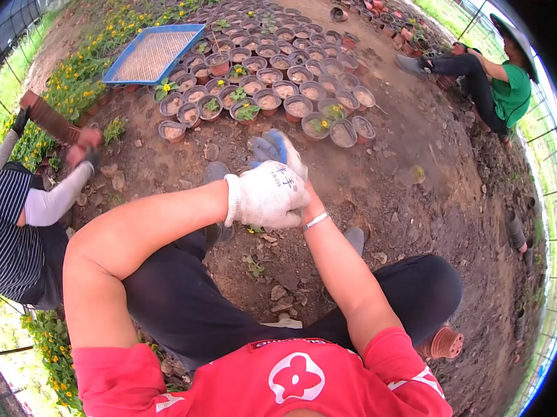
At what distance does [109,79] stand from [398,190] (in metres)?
1.40

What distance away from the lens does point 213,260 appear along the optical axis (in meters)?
0.65

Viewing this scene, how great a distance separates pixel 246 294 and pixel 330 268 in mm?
403

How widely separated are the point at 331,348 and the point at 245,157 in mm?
619

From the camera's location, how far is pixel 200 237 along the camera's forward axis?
1.178 ft

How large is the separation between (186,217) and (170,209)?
0.02 m

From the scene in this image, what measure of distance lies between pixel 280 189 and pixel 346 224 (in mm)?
484

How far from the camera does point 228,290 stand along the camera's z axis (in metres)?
0.64

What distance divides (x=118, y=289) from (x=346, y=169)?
72.1cm

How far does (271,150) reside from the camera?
1.470 feet

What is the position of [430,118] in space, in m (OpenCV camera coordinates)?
(0.701, -0.416, 0.724)

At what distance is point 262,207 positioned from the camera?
0.838ft

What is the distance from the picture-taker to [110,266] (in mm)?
165

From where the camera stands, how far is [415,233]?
2.156ft

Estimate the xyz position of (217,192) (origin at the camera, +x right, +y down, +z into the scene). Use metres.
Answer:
(-0.071, -0.019, 0.241)

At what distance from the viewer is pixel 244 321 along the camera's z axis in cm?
36.8

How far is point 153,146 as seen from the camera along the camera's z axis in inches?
28.06

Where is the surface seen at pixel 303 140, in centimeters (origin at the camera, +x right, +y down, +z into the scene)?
(9.2, -24.4, 73.5)
